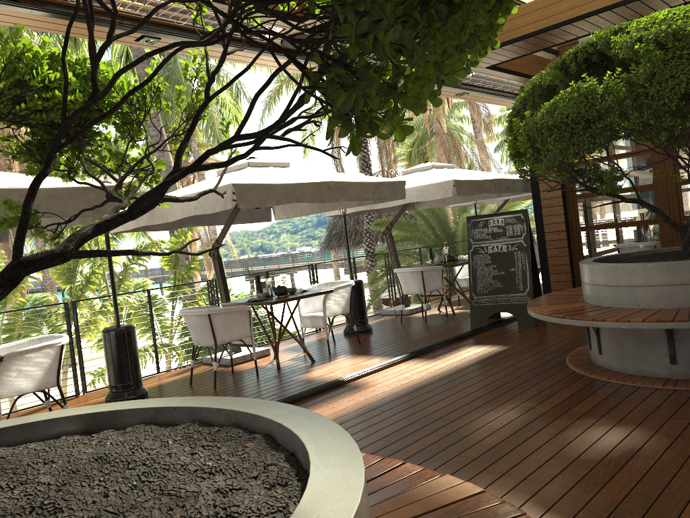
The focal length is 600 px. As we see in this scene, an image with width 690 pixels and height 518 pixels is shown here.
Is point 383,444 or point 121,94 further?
point 383,444

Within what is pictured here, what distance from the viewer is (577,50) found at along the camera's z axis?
4601 millimetres

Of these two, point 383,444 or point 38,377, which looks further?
point 38,377

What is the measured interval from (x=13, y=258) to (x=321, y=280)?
2299 inches

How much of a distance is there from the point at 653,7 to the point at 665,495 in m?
4.32

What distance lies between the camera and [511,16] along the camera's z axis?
18.8 feet

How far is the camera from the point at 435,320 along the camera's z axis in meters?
8.42

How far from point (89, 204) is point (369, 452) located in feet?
8.25

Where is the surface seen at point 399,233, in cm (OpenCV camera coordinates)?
(144, -37, 1586)

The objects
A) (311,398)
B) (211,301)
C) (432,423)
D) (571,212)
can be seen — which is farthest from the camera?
(571,212)

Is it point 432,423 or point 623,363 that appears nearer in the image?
point 432,423

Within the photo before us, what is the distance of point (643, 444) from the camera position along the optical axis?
3.22 m

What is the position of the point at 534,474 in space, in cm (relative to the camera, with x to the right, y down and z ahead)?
(95, 114, 300)

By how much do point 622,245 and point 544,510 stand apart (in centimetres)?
612

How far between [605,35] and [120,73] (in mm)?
3999

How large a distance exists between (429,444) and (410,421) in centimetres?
48

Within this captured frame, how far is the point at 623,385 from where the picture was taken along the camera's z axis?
4.31 metres

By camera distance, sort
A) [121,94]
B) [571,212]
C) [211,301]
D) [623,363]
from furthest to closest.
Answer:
[571,212] → [211,301] → [623,363] → [121,94]

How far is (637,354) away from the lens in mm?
4459

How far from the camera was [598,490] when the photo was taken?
9.03ft

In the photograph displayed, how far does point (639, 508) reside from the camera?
2.54m

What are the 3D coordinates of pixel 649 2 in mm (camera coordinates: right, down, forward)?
(2594, -2084, 5082)

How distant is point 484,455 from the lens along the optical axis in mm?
3324
